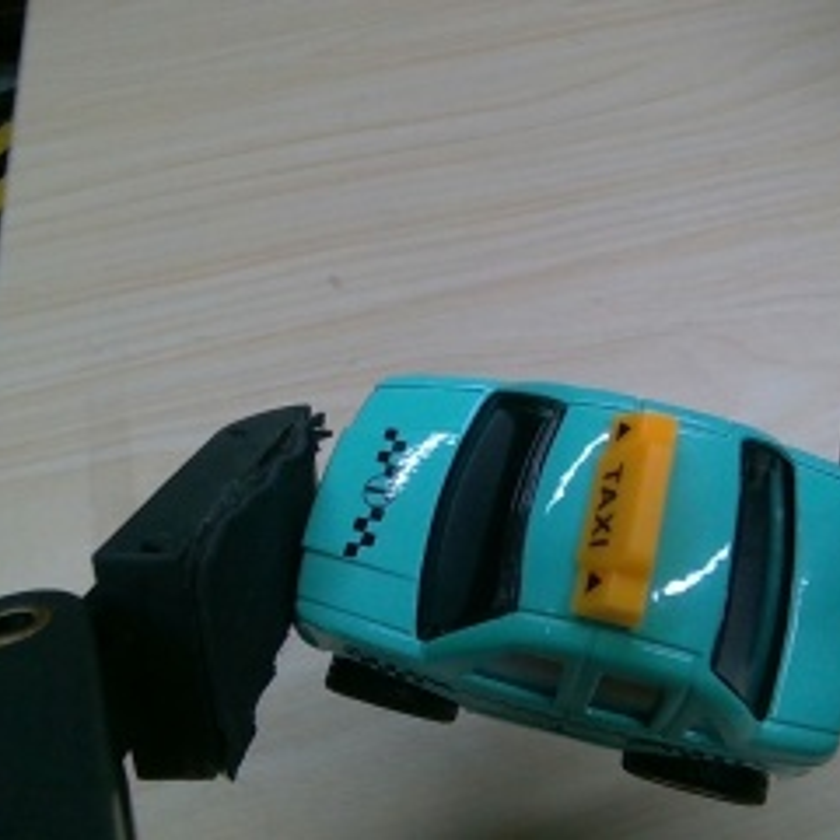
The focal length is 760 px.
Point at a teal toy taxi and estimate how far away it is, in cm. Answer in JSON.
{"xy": [582, 572], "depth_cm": 6.9}
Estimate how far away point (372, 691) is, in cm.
8.3
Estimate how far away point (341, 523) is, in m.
0.080
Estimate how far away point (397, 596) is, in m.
0.075
